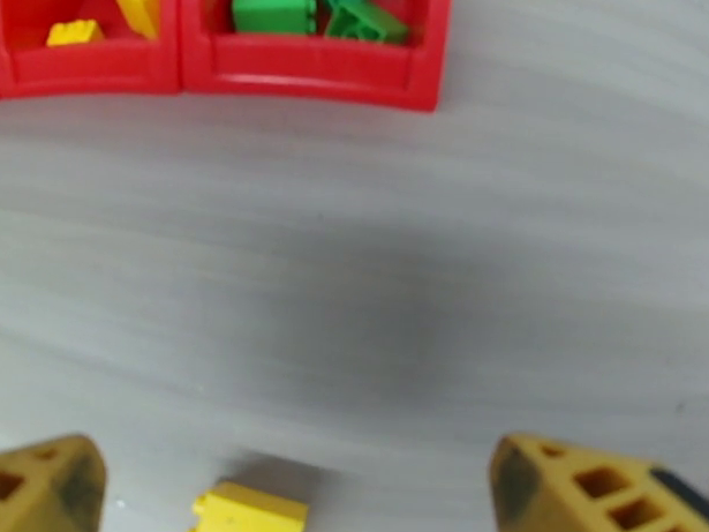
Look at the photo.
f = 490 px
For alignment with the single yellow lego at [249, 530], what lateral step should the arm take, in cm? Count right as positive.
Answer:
-2
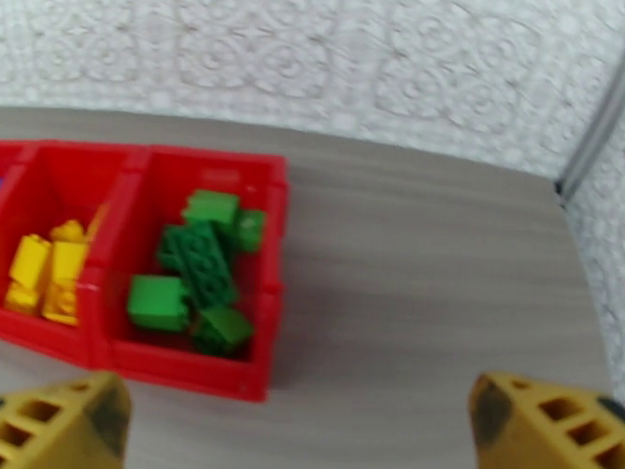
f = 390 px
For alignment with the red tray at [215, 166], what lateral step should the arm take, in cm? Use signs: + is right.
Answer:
-7
